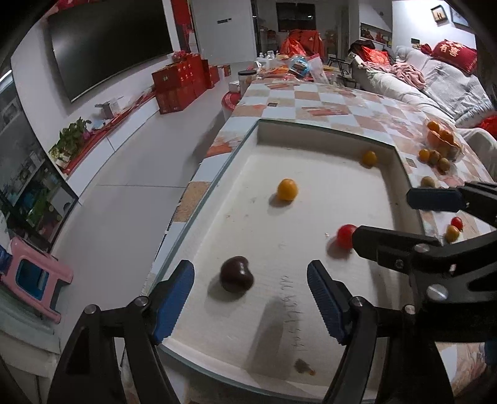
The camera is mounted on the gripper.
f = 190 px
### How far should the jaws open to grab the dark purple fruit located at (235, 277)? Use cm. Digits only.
2.3

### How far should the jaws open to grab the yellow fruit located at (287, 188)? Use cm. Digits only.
2.1

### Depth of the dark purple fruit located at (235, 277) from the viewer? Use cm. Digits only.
13.1

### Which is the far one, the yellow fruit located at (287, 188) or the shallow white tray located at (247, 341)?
yellow fruit

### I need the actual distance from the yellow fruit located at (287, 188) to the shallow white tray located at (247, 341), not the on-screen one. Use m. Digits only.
0.142

